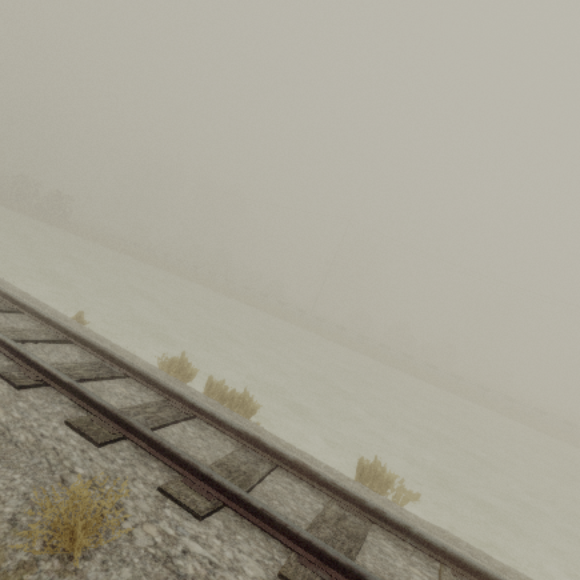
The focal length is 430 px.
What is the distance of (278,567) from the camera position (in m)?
3.67

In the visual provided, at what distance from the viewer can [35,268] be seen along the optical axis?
18.6 meters

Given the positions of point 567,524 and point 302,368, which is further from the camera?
point 302,368

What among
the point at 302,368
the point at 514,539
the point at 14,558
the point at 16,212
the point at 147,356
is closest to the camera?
the point at 14,558

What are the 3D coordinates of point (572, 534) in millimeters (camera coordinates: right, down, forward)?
(8021, 7050, 12453)

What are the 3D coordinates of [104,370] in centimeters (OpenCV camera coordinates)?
(-296, 129, 646)

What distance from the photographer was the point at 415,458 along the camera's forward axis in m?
13.6

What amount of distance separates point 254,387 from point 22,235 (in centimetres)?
2073

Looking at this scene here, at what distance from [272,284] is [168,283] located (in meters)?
22.2

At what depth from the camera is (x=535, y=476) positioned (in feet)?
56.9

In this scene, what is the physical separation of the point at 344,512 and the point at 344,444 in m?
7.22

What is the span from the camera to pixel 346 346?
34.2 m

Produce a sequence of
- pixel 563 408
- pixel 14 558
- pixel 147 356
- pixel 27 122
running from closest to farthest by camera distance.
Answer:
pixel 14 558 → pixel 147 356 → pixel 563 408 → pixel 27 122

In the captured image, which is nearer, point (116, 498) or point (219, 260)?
point (116, 498)

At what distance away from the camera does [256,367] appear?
17199 millimetres

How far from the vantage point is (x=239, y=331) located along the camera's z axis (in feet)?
78.3

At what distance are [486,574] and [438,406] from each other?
21675mm

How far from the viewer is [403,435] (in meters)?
15.9

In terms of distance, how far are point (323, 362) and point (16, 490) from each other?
21811mm

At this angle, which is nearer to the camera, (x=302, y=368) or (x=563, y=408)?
(x=302, y=368)

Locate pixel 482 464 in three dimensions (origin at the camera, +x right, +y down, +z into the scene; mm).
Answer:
(7038, 6562, 16040)
